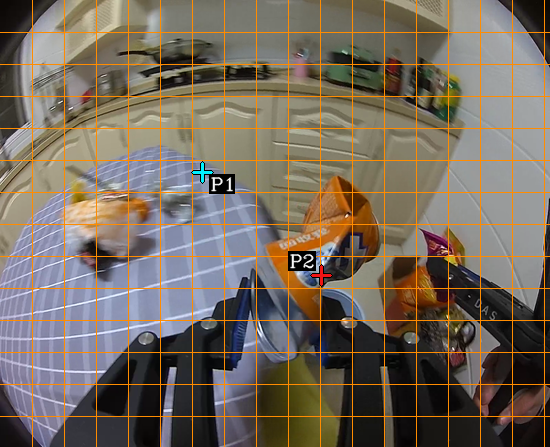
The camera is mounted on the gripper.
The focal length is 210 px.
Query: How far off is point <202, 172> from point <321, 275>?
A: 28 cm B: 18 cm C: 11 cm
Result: A
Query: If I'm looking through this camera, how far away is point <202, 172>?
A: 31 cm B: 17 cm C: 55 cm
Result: A
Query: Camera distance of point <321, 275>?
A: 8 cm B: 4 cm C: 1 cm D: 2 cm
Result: A
